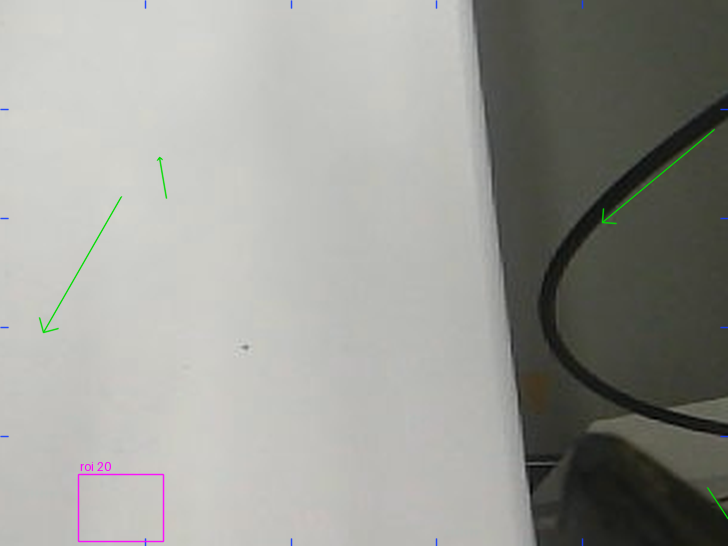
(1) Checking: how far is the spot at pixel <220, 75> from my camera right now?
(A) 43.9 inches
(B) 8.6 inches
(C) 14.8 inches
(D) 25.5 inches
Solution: C
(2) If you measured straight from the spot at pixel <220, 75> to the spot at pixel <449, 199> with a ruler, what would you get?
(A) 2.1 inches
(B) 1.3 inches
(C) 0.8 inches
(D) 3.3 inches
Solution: D
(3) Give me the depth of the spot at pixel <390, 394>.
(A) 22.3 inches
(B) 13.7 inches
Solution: B
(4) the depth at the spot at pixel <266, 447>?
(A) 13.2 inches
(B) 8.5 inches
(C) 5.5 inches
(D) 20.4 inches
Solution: A
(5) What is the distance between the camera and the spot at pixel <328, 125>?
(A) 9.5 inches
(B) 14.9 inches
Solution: B
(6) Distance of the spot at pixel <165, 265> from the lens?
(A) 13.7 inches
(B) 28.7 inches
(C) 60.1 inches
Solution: A
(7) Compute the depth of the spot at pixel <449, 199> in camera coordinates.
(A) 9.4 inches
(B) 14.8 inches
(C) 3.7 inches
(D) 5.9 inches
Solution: B
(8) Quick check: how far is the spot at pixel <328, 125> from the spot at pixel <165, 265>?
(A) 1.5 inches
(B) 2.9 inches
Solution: B
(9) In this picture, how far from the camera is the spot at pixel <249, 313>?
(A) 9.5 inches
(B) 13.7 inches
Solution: B
